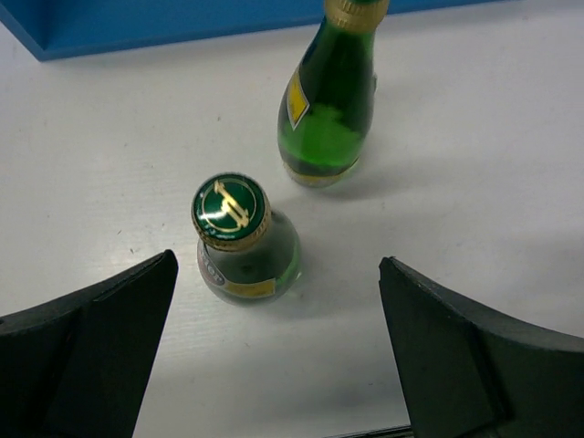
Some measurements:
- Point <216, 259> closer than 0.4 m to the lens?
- Yes
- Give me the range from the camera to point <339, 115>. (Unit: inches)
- 8.3 in
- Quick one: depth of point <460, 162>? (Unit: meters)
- 0.335 m
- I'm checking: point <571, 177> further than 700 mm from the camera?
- No
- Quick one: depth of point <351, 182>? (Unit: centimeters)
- 32.5 cm
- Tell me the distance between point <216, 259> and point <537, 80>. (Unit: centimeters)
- 38.2 cm
